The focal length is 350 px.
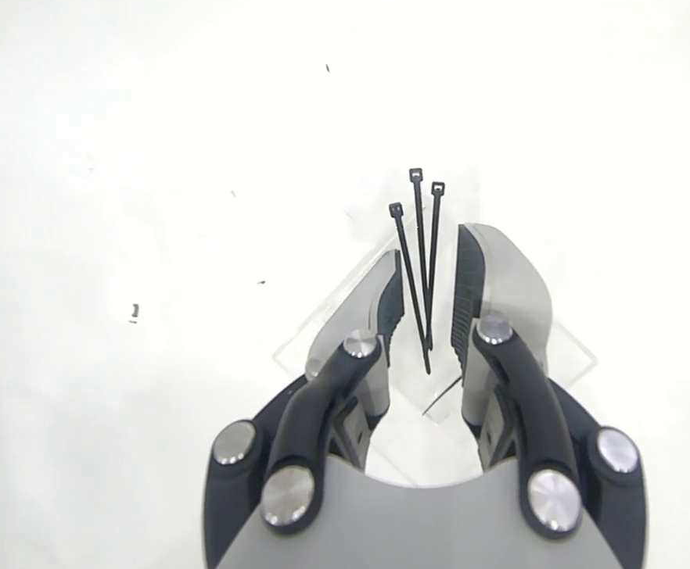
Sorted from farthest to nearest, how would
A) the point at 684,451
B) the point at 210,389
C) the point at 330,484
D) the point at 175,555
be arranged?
the point at 175,555, the point at 210,389, the point at 684,451, the point at 330,484

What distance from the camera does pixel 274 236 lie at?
0.190 meters

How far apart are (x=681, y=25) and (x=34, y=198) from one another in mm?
326

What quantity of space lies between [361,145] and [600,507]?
15.4cm

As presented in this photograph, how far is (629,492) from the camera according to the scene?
0.185 ft

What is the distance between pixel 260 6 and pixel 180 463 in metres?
0.255

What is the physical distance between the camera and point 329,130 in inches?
6.54

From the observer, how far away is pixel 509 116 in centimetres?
13.8

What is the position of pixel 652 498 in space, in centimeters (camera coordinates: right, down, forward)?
(16.0, 11.2, 16.2)

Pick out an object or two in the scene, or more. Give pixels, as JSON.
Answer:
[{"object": "clear sheet", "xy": [567, 356]}]

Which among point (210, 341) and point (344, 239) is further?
point (210, 341)

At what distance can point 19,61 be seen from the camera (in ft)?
0.679

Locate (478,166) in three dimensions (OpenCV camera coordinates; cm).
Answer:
(6.2, -5.5, 14.8)

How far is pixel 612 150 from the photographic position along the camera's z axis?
127 mm

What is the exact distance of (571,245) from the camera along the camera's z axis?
0.143 meters

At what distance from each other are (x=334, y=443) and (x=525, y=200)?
130 mm

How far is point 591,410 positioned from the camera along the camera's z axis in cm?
16.1

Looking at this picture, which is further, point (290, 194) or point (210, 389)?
point (210, 389)
